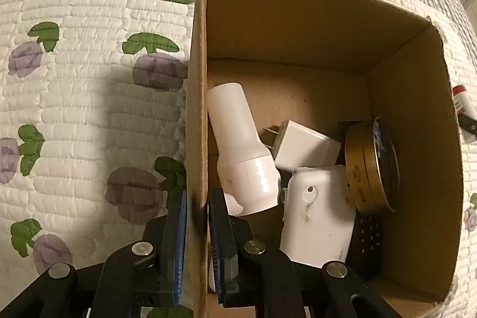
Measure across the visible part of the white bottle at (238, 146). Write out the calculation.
Actual size: about 8.2 cm
Edges: (218, 85), (260, 210)
Apparent size = sqrt((260 - 218)^2 + (210 - 85)^2) = 132 px
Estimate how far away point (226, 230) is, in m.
0.09
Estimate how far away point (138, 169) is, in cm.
19.9
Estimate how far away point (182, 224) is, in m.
0.09
